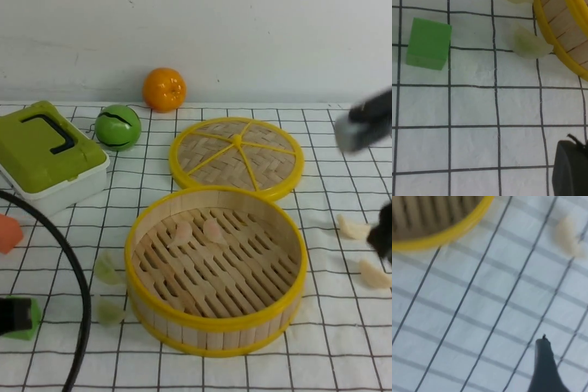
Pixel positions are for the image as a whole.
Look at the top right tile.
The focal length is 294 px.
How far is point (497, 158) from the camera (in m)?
0.281
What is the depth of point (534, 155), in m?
0.291
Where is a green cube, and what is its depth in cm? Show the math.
Location: (429, 43)
Edges: (424, 68), (434, 21)
Span in pixels = √((434 − 424)² + (68 − 21)²) = 48 px
Physical span ≈ 4.4 cm
Distance = focal length × physical span / span in pixels = 294 × 4.4 / 48 = 27.0 cm
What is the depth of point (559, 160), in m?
0.113
